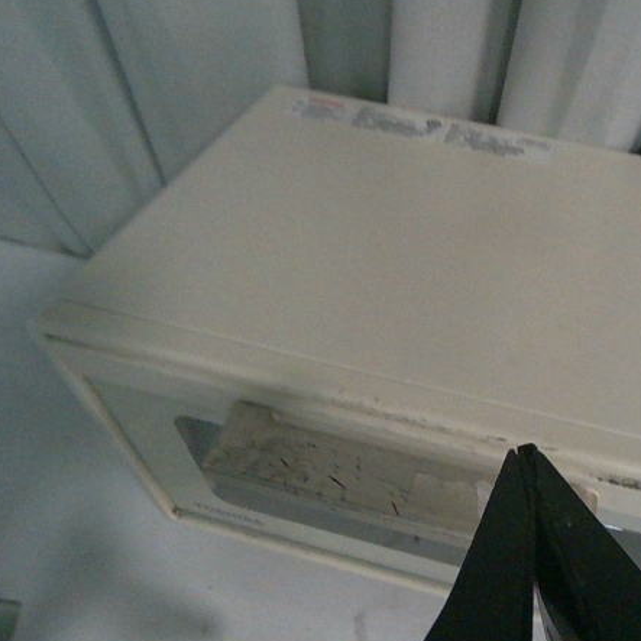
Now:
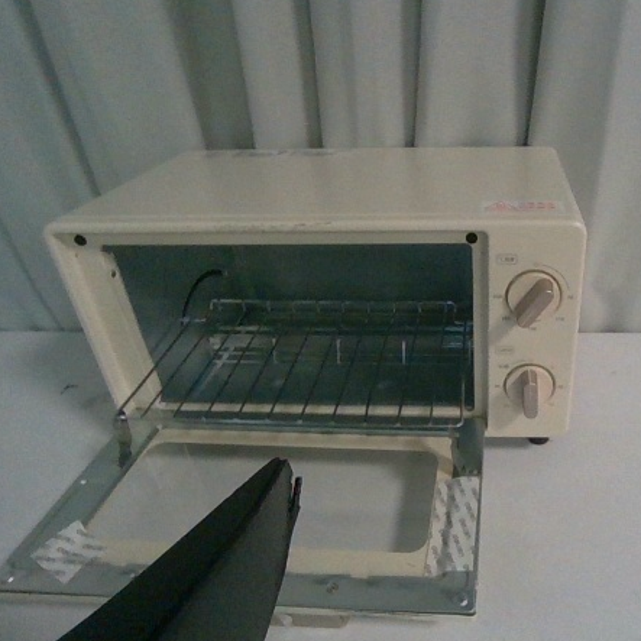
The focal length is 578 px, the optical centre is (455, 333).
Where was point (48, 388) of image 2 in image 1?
hidden
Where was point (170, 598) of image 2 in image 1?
on the gripper
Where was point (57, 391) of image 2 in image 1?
hidden
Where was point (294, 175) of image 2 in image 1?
[462, 221]
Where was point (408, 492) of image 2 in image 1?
out of view
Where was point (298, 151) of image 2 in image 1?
[460, 127]
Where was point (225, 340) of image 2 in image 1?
hidden
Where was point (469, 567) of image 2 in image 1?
out of view
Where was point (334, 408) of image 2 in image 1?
hidden
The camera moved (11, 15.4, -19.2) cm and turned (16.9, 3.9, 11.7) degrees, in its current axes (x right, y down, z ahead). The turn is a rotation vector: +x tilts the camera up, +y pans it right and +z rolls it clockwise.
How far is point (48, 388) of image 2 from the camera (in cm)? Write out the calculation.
In image 1: hidden, so can't triangulate
Estimated depth ≈ 57.0 cm
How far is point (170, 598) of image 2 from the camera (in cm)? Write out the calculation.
In image 1: it moves with the camera, so can't triangulate
Estimated depth ≈ 6.8 cm
